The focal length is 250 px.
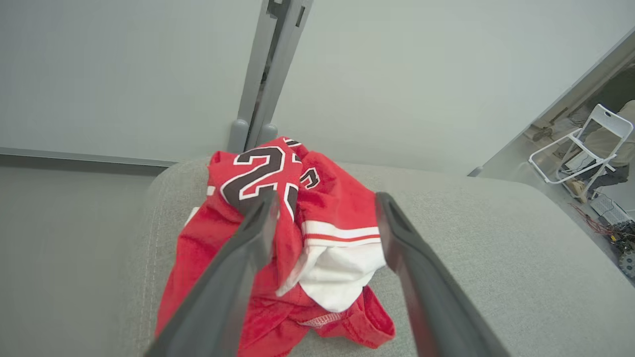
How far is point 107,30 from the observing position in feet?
1.24

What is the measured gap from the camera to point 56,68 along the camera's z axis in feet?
1.28

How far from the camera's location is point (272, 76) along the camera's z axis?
20.45 inches

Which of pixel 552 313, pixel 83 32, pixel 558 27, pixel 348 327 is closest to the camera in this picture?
pixel 348 327

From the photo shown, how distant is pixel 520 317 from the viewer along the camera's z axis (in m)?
0.30

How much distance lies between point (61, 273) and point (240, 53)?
0.53 metres

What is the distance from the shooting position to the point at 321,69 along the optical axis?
0.53 metres

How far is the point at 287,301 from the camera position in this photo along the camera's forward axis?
190 millimetres

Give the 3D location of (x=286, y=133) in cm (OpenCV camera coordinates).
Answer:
(-7.9, -11.7, 63.8)

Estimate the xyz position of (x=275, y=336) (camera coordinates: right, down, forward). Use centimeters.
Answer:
(-3.3, 12.3, 18.6)

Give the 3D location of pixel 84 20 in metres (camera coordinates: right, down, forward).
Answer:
(-0.366, -0.248, 0.357)

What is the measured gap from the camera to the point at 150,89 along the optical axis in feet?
1.52

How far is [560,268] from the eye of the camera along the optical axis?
0.43 metres

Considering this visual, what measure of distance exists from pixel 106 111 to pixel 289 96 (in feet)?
1.23

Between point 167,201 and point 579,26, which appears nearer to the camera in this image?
point 167,201

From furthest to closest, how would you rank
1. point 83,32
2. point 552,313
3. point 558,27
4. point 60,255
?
point 558,27 → point 60,255 → point 83,32 → point 552,313

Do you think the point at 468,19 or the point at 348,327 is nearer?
the point at 348,327

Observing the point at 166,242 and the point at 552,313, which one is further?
the point at 552,313

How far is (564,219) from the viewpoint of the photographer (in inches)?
25.51

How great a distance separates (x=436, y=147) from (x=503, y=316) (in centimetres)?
65.9

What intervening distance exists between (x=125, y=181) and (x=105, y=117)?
0.592 feet

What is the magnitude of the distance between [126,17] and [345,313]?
52.5 cm

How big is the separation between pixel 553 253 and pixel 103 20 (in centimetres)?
90.3
